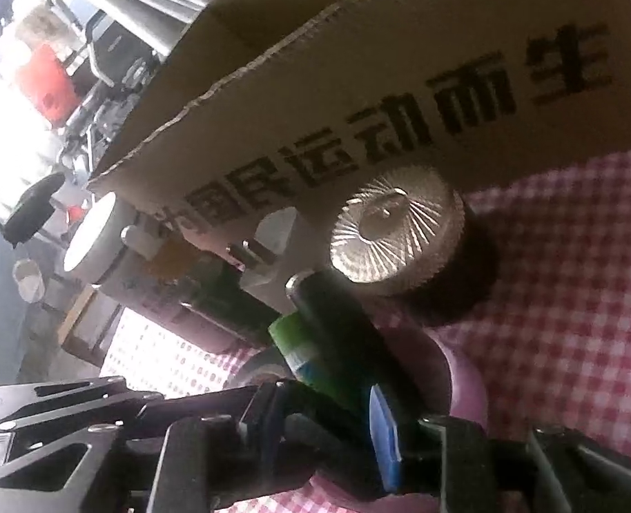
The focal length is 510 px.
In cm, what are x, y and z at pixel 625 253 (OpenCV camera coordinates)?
(11.1, -0.2, 16.1)

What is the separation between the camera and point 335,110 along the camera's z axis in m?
0.203

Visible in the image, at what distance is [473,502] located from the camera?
0.205 feet

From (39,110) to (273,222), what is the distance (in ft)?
5.941

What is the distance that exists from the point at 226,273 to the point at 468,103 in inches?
5.58

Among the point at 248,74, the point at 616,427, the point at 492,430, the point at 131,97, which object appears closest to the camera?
the point at 616,427

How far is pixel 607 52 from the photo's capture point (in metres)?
0.145

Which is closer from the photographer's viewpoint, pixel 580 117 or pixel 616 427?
pixel 616 427

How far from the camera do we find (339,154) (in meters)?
0.225

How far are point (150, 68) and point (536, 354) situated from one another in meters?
1.718

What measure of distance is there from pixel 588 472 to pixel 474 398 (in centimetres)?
8.2

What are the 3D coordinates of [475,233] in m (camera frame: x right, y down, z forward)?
(0.062, -0.009, 0.192)

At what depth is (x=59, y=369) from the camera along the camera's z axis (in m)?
1.839

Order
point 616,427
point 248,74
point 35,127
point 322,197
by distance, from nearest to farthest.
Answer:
point 616,427, point 248,74, point 322,197, point 35,127

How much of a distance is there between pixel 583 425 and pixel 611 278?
0.054 m

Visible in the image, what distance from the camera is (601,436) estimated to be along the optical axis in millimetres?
136

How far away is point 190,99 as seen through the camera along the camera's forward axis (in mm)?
371

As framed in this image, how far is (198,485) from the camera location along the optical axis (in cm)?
7.1

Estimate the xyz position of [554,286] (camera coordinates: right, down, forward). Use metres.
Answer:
(0.089, 0.011, 0.177)

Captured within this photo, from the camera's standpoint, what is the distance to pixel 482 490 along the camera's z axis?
0.217ft

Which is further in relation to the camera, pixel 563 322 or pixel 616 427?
pixel 563 322

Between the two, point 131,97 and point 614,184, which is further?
point 131,97

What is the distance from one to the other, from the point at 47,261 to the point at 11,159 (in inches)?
18.95
